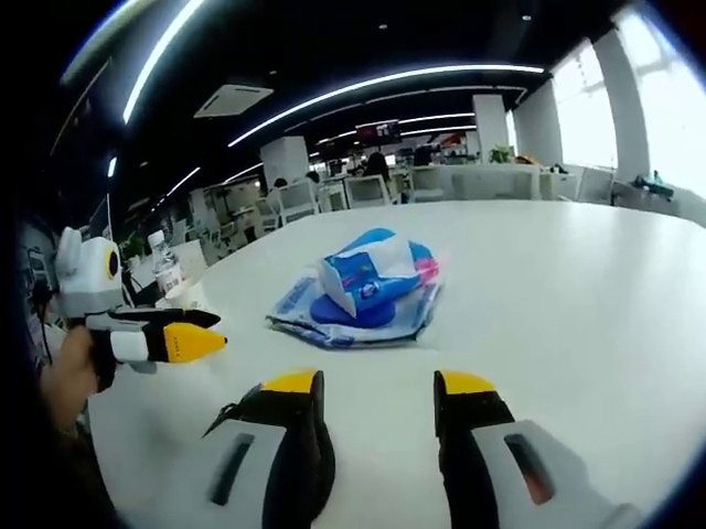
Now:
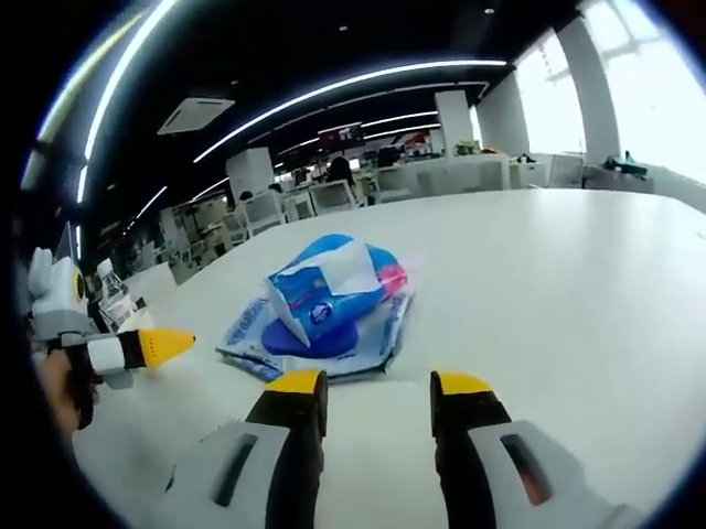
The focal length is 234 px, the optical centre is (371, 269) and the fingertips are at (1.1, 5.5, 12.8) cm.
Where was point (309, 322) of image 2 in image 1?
[359, 296]
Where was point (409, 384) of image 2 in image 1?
[434, 352]
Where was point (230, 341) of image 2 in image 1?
[279, 311]
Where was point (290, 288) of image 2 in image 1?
[343, 268]
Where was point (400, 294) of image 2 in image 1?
[432, 283]
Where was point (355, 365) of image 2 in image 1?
[392, 334]
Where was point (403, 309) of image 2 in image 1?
[433, 294]
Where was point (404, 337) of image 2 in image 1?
[434, 315]
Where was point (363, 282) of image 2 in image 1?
[403, 270]
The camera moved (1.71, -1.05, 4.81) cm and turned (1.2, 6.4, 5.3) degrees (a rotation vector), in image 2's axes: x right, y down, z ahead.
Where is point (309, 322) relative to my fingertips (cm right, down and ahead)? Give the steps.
In image 1: (359, 296)
Lens distortion: too large to triangulate
Estimated depth ≈ 21.5 cm
Right of the camera ≈ -5.9 cm
Down from the camera ≈ 5.1 cm
From the fingertips = (right, down, depth) − fingertips = (-5.9, 5.1, 21.5) − (1.1, 5.5, 12.8) = (-7.0, -0.4, 8.7) cm
If I closed now, would that point be between the fingertips? no
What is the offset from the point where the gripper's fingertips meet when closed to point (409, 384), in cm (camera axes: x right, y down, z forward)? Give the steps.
In image 1: (434, 352)
Lens distortion: too large to triangulate
Estimated depth ≈ 17.0 cm
Right of the camera ≈ 3.1 cm
Down from the camera ≈ 9.3 cm
From the fingertips = (right, down, depth) − fingertips = (3.1, 9.3, 17.0) − (1.1, 5.5, 12.8) = (2.0, 3.8, 4.2) cm
If I closed now, would that point be between the fingertips? no
